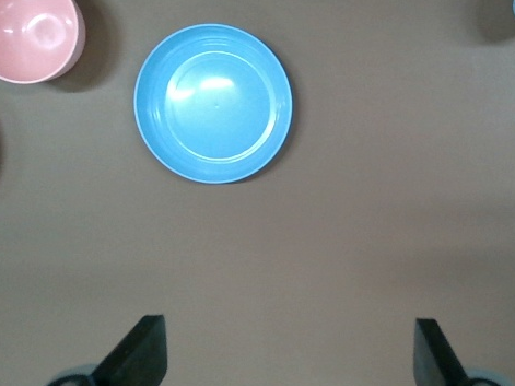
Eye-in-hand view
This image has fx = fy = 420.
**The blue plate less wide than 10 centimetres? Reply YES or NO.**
NO.

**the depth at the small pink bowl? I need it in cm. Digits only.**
52.6

